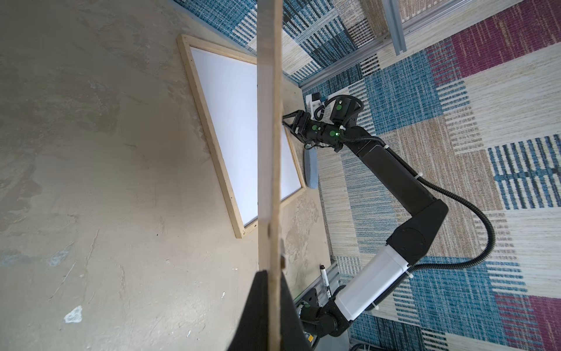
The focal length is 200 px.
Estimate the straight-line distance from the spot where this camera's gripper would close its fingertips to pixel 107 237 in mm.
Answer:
299

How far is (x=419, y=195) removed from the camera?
1.347 ft

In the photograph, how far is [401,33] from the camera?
0.574 m

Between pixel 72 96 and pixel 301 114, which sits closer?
pixel 72 96

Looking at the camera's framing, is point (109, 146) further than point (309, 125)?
No

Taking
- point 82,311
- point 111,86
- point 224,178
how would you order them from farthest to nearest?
point 224,178 > point 111,86 > point 82,311

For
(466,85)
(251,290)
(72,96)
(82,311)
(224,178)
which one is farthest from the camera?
(466,85)

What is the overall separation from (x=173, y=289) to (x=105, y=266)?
4.31 inches

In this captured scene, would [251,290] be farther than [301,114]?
No

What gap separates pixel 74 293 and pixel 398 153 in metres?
0.843

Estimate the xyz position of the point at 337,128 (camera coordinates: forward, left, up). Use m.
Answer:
(0.562, -0.194, 0.110)

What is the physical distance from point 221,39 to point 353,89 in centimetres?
52.4

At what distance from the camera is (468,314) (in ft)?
1.870

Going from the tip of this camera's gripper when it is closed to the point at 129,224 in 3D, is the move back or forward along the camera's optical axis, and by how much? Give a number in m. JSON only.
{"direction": "forward", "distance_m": 0.209}

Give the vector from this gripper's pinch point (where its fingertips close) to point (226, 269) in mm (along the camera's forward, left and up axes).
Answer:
(322, 90, -147)

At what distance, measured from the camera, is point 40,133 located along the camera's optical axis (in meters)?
0.251

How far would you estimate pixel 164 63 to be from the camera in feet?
1.310

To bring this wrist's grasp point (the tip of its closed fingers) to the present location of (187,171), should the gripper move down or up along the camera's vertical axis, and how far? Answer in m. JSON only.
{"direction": "up", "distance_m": 0.048}

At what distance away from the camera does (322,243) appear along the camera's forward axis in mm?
756

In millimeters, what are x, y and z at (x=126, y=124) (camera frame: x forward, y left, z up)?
(325, 237, 70)

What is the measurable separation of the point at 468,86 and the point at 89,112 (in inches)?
35.66

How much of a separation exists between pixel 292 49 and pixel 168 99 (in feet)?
1.624

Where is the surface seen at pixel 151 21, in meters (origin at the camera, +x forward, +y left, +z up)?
(0.396, 0.238, 0.280)

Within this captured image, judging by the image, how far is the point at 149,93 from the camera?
1.195 ft

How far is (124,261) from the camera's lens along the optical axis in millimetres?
289

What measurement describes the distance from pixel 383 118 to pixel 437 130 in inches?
6.37

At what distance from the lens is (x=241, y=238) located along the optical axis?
449 mm
